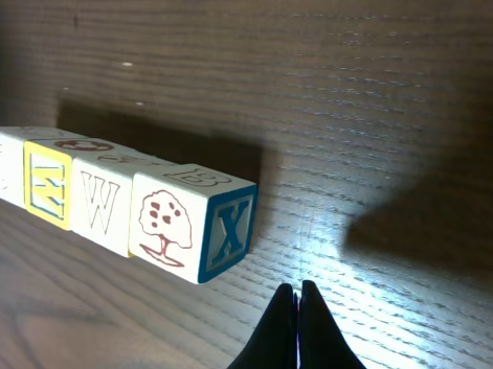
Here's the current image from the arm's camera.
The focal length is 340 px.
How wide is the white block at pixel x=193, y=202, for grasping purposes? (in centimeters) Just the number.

4.0

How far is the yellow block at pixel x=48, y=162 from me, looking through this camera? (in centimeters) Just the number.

12.6

